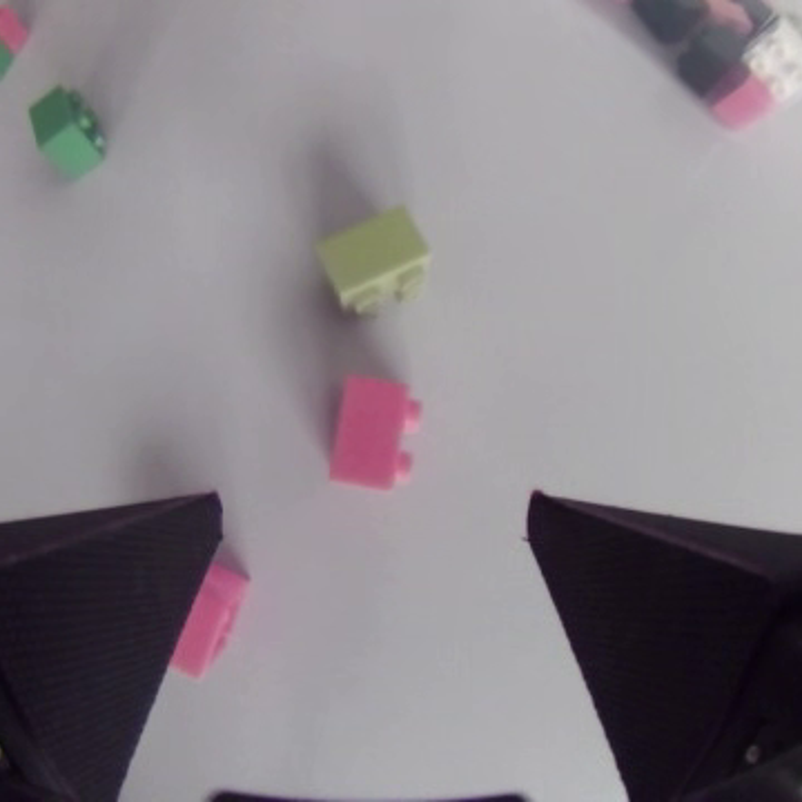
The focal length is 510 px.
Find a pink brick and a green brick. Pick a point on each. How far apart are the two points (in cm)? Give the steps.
Pink brick: at (379, 415), depth: about 14.6 cm
Green brick: at (373, 257), depth: about 15.3 cm
Offset across the image: about 4.8 cm
Depth offset = 15.3 - 14.6 = 0.7 cm
Total distance = sqrt(offset across the image^2 + depth offset^2) = sqrt(4.8^2 + 0.7^2) = 4.9 cm
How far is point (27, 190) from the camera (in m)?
0.19
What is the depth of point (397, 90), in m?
0.20
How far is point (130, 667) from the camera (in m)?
0.06
